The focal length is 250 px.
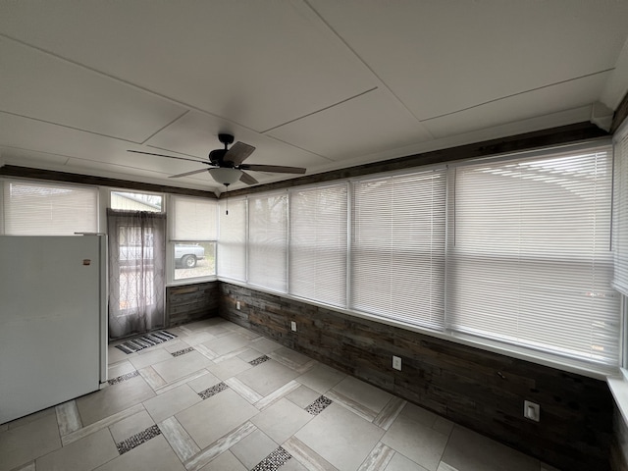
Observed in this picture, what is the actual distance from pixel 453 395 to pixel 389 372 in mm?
619

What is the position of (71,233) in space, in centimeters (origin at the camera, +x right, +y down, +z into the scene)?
(-335, -3, 340)

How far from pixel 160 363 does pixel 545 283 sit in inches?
164

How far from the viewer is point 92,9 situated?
933 millimetres

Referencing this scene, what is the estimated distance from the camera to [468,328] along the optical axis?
7.14 feet

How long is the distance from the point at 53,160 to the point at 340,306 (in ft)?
13.0

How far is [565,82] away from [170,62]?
7.03 ft

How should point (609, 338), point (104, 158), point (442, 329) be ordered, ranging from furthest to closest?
point (104, 158)
point (442, 329)
point (609, 338)

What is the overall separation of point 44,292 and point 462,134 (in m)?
4.14

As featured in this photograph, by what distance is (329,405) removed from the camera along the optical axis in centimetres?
246

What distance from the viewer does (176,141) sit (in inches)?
92.2

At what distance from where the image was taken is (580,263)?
1.73 metres

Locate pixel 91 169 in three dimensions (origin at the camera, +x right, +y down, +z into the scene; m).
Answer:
(-3.12, -0.93, 3.46)

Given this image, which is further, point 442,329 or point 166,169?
point 166,169

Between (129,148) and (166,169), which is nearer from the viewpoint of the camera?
(129,148)

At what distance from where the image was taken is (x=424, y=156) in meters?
2.43

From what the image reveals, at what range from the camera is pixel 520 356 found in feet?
6.23

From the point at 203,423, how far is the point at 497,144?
138 inches

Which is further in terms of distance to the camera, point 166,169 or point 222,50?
point 166,169

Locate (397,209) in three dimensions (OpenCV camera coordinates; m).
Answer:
(0.88, -0.27, 2.59)

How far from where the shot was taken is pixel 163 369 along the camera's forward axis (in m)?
3.07

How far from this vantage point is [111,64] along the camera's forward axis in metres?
1.26

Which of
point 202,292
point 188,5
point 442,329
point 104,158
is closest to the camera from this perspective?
point 188,5
